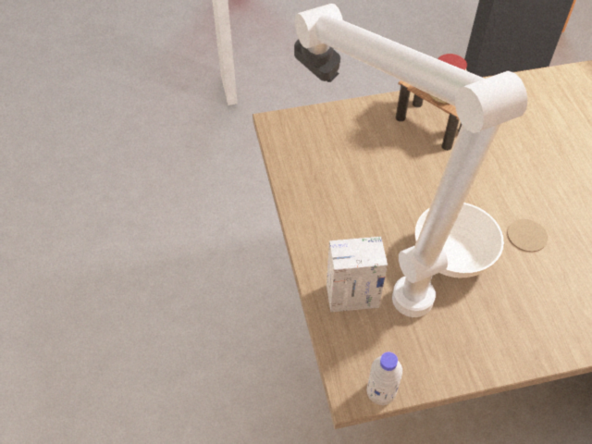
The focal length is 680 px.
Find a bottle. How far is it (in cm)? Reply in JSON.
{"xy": [384, 378], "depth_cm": 120.6}
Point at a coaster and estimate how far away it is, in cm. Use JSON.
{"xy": [527, 235], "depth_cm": 151.5}
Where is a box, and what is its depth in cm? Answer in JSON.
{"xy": [355, 274], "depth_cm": 129.5}
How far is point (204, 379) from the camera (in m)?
2.063
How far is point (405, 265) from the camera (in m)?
1.298
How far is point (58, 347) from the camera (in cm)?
212.8
